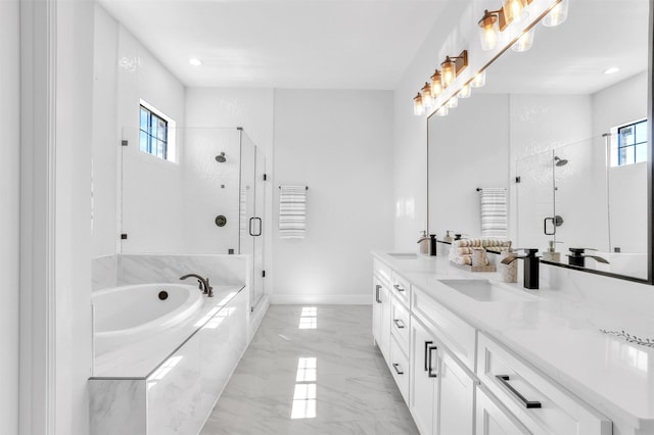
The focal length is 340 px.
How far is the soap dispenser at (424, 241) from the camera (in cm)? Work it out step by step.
Edges: (423, 230), (423, 254)
Actual size ≈ 19.9 cm
Apparent size = 254 − 230 = 24 px
Distance from the camera = focal length × actual size ÷ apparent size = 340 × 19.9 ÷ 24 = 281.9 cm
